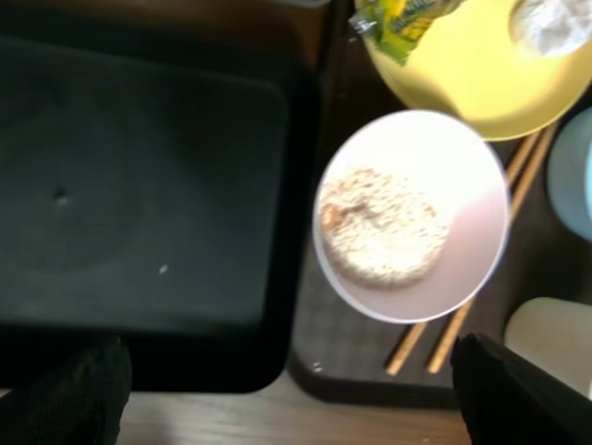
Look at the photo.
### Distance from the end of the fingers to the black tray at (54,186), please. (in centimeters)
20.3 cm

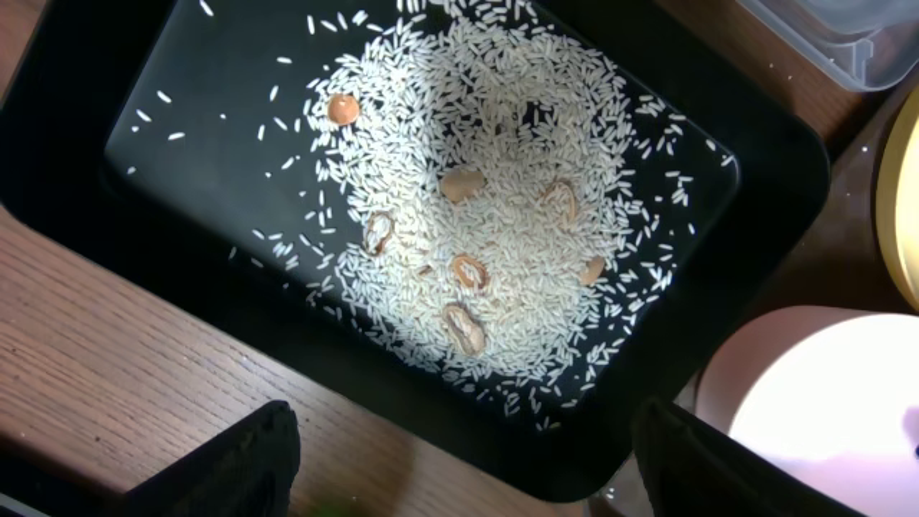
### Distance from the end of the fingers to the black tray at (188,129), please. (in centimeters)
17.7 cm

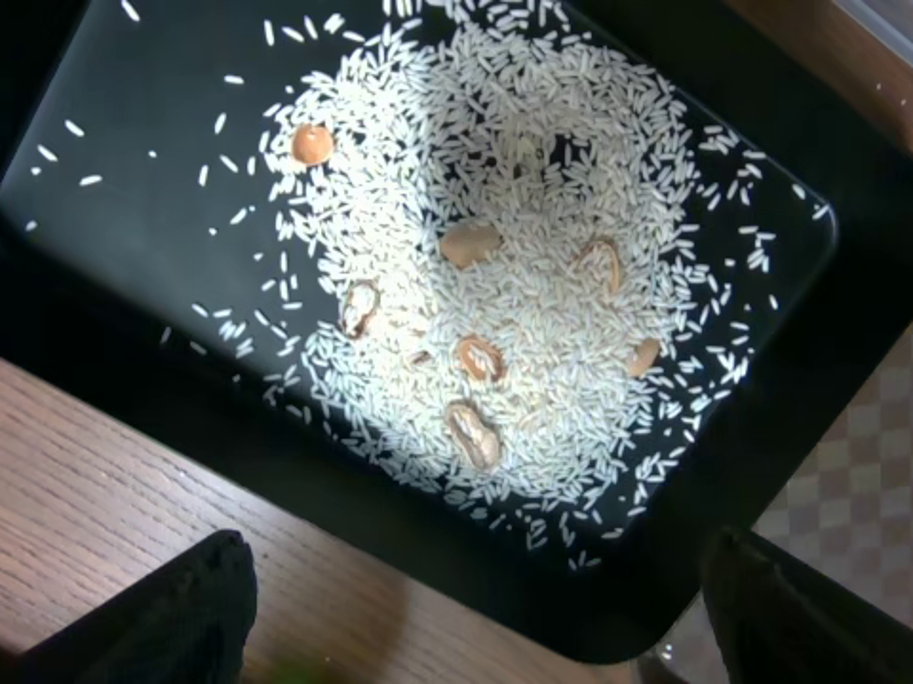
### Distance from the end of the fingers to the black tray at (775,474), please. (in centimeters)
14.6 cm

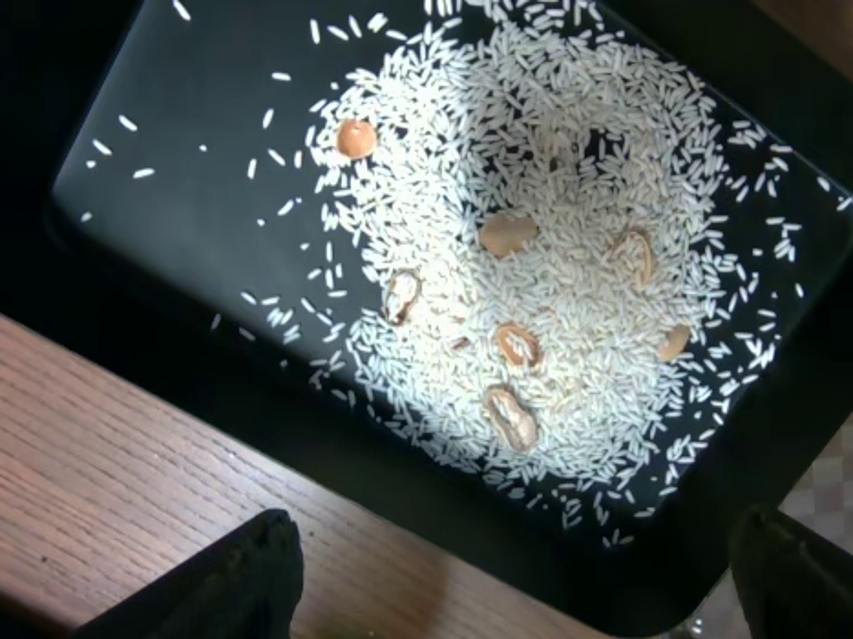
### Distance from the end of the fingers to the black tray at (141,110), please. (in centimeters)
18.6 cm

